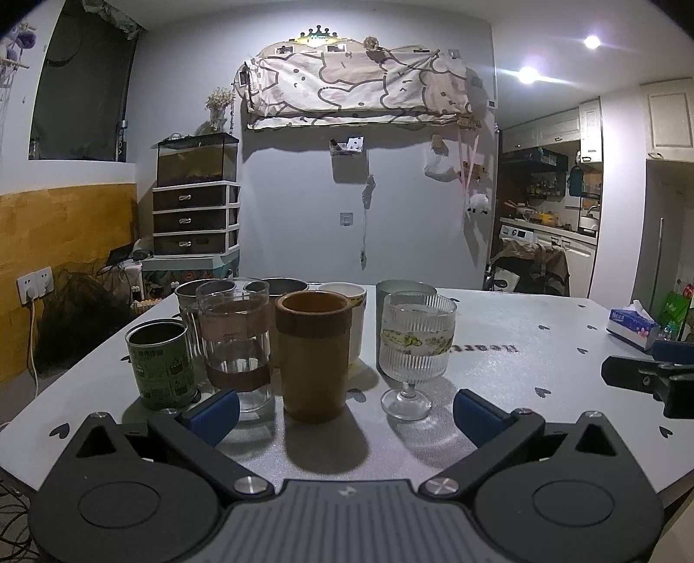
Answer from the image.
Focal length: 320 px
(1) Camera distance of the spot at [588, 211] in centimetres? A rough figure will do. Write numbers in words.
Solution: One hundred eighty-one centimetres.
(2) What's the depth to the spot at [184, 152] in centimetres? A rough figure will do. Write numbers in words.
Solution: One hundred five centimetres.
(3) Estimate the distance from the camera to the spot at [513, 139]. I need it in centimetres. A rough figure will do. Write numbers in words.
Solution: Two hundred seventy-six centimetres.
